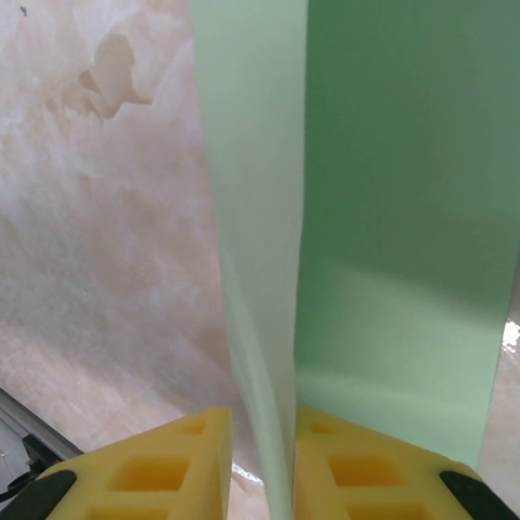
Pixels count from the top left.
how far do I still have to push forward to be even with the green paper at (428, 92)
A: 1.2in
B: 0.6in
A

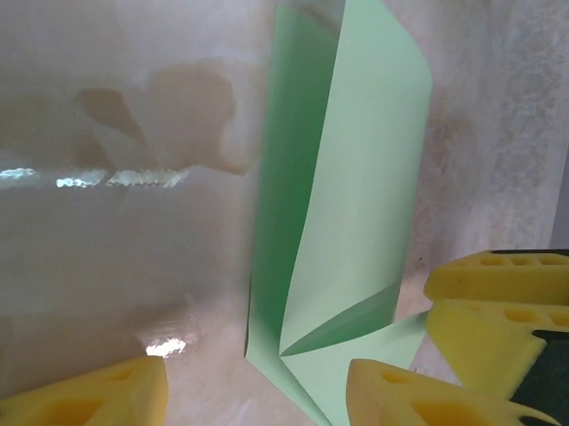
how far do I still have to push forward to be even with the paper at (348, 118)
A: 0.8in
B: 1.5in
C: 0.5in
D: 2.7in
D

